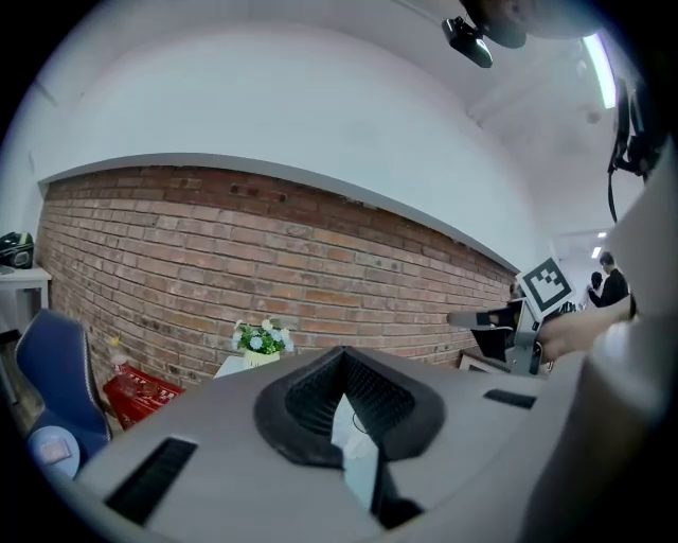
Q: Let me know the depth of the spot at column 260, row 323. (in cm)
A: The depth is 53.1 cm.
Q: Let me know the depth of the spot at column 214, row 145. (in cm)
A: The depth is 36.2 cm.
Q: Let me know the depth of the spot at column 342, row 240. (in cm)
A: The depth is 63.1 cm.
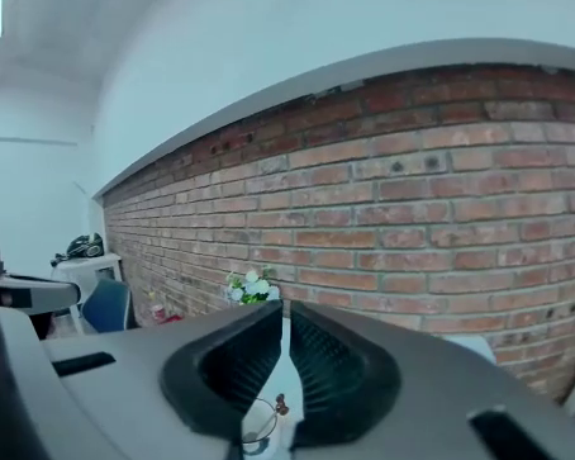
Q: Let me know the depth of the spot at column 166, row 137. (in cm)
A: The depth is 63.3 cm.
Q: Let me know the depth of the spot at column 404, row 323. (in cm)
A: The depth is 44.7 cm.
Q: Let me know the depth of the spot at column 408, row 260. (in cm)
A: The depth is 42.9 cm.
